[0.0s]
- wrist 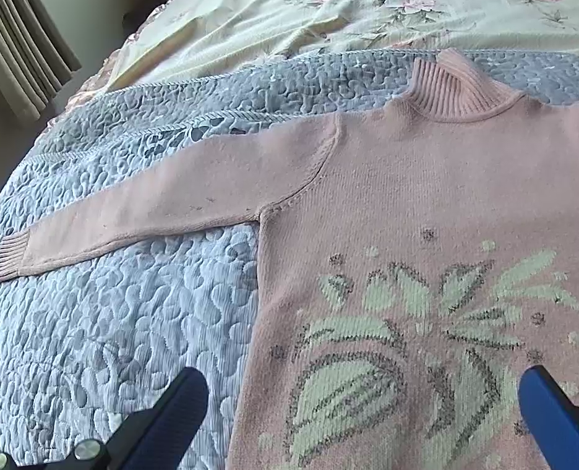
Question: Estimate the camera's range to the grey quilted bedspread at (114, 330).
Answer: 33.2 cm

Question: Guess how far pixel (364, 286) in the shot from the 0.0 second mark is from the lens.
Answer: 30.7 cm

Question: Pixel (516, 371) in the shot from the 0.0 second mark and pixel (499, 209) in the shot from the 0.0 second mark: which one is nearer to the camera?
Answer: Pixel (516, 371) in the shot from the 0.0 second mark

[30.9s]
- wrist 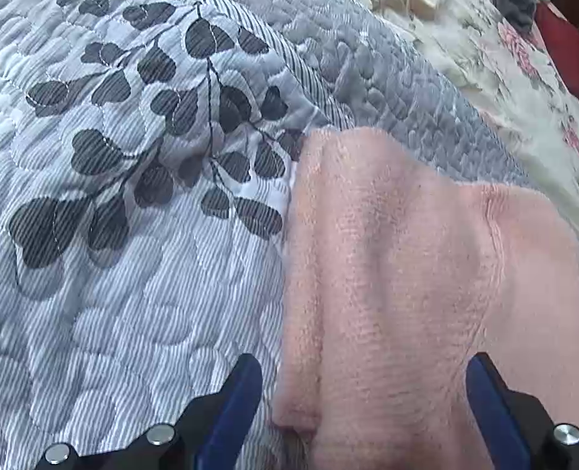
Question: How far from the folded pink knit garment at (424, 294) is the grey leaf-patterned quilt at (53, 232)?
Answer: 15.6 cm

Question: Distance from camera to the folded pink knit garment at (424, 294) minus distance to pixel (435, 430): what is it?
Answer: 3.3 cm

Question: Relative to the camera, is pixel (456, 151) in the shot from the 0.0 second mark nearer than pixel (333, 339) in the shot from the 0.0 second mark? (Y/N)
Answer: N

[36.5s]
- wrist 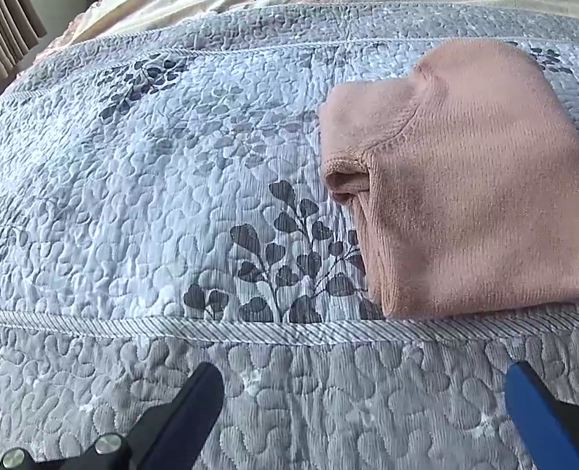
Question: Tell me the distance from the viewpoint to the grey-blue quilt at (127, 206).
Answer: 38.7 cm

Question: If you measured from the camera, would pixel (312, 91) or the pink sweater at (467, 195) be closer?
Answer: The pink sweater at (467, 195)

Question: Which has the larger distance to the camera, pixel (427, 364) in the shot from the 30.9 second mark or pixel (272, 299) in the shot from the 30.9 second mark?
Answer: Pixel (272, 299) in the shot from the 30.9 second mark

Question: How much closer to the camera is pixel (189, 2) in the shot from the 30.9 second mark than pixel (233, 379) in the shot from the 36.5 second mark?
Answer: 8.3 cm

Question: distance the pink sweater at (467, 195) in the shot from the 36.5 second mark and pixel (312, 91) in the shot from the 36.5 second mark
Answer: 28.7 cm

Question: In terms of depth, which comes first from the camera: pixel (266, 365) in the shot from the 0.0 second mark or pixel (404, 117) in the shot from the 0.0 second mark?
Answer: Pixel (266, 365) in the shot from the 0.0 second mark

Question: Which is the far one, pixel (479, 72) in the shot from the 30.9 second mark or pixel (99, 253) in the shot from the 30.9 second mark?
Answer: Pixel (479, 72) in the shot from the 30.9 second mark

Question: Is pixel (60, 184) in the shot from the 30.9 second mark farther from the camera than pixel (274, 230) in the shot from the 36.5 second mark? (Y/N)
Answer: N

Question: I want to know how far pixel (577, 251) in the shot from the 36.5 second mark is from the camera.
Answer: 23.0 cm

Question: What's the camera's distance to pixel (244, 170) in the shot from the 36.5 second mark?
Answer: 38.1 cm

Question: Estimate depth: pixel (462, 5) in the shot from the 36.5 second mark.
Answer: 59.5 cm

